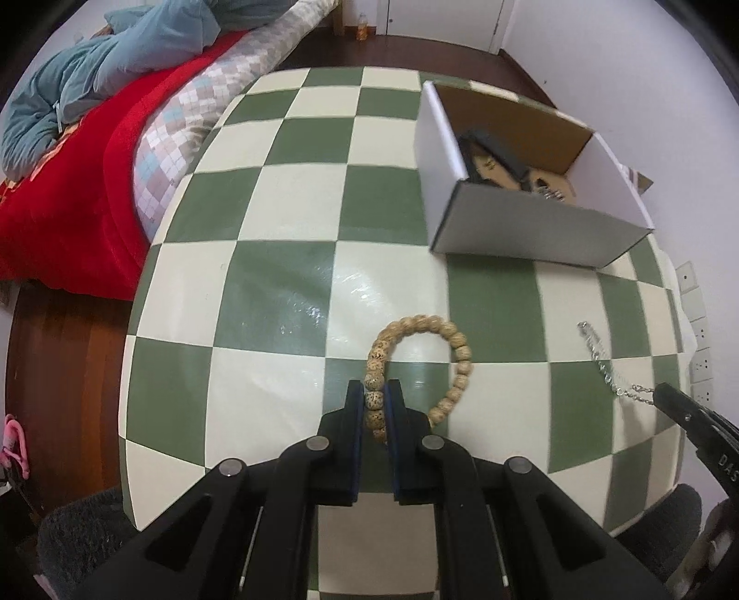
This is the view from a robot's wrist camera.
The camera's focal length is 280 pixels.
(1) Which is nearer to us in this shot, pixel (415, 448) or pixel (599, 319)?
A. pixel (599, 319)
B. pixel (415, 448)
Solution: B. pixel (415, 448)
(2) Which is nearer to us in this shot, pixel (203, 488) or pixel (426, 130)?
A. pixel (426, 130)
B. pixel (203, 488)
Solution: B. pixel (203, 488)
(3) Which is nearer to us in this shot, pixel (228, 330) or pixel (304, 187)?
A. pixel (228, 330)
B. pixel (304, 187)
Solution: A. pixel (228, 330)
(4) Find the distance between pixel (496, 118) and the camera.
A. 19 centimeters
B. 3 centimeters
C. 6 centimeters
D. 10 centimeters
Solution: A. 19 centimeters
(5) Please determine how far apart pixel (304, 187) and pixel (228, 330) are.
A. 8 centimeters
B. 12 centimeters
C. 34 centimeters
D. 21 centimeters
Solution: B. 12 centimeters
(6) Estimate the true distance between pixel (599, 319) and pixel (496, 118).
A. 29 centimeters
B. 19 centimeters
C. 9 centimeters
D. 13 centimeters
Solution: B. 19 centimeters
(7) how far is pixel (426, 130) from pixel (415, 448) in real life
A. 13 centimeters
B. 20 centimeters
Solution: B. 20 centimeters
